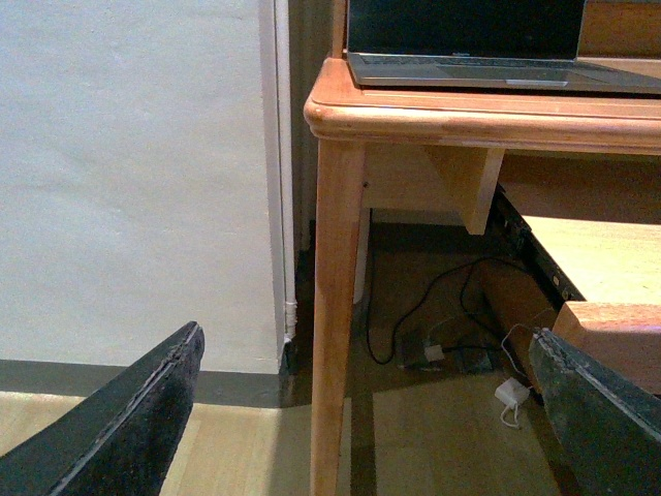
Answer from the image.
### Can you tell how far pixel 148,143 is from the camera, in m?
0.647 meters

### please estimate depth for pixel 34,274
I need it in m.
0.782 meters

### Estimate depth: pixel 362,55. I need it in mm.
528 millimeters

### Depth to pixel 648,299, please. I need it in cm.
24.1 centimeters

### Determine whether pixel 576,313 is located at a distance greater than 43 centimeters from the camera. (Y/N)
N

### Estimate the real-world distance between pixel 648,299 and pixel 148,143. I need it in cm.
65.6 centimeters

